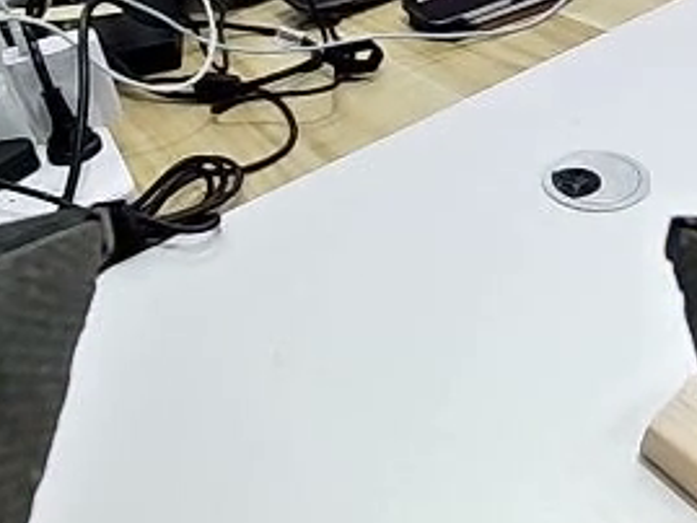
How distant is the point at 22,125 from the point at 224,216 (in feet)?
0.515

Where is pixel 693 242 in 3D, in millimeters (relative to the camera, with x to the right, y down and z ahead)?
(40, -2, 90)

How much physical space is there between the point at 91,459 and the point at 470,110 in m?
0.324

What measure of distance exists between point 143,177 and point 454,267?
9.85 inches

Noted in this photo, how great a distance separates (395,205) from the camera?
46.1 cm

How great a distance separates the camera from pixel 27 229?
83mm

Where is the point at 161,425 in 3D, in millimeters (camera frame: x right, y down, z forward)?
(-83, 73, 361)

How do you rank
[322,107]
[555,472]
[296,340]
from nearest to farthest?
[555,472], [296,340], [322,107]

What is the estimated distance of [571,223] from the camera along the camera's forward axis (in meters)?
0.423

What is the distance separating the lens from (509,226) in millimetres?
429

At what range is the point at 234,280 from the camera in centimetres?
43.1

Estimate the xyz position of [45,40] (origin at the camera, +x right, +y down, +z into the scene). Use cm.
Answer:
(-19.9, -14.6, 52.0)

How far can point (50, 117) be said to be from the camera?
0.514 metres

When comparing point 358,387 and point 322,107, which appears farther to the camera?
point 322,107

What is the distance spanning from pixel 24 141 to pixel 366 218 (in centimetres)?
23.5

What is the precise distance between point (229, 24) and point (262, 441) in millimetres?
484

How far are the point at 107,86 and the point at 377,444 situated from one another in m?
0.336

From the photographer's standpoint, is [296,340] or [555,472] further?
[296,340]

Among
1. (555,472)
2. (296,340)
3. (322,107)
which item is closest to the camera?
(555,472)

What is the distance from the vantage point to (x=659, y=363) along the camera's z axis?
34.0 cm

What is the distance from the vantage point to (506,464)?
0.315 metres

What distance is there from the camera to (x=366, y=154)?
509mm

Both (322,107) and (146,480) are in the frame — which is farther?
(322,107)
